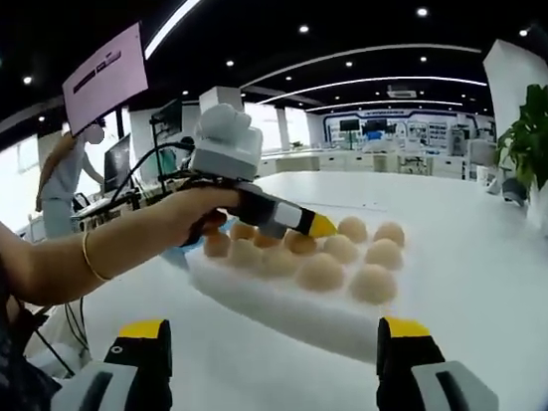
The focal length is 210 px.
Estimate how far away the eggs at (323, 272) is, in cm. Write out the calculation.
Actual span ≈ 4.5 cm
Endpoints: (297, 272), (343, 272)
Apparent span = 343 - 297 = 46 px
Depth = focal length * actual span / apparent span = 210 * 4.5 / 46 = 20.5 cm
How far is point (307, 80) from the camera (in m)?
4.408
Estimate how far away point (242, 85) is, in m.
4.186
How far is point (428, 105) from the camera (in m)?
4.396
